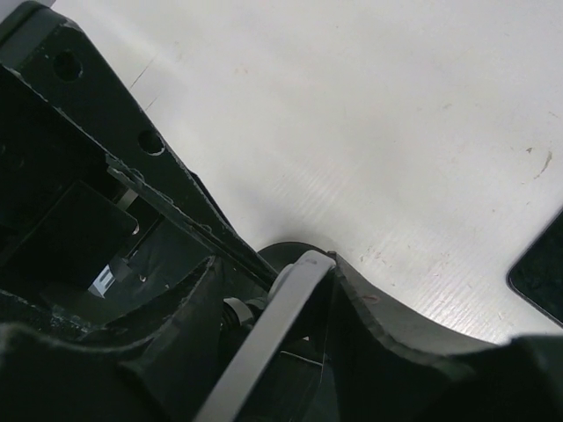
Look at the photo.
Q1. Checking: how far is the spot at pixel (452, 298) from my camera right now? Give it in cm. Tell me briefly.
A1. Close to 31.8cm.

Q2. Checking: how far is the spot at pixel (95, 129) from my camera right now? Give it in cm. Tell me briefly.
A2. Close to 11.3cm.

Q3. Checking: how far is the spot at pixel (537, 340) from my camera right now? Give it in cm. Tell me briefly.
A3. Close to 3.3cm.

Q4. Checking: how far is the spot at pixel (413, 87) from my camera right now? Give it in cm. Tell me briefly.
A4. Close to 36.3cm.

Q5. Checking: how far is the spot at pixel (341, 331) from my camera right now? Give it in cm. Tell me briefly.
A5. Close to 11.2cm.

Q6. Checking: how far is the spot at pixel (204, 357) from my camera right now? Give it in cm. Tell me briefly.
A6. Close to 10.5cm.

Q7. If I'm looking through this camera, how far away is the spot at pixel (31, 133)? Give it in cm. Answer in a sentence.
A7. Its depth is about 11.4cm.

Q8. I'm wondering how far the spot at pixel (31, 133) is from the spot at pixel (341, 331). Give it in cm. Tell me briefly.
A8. roughly 11.2cm

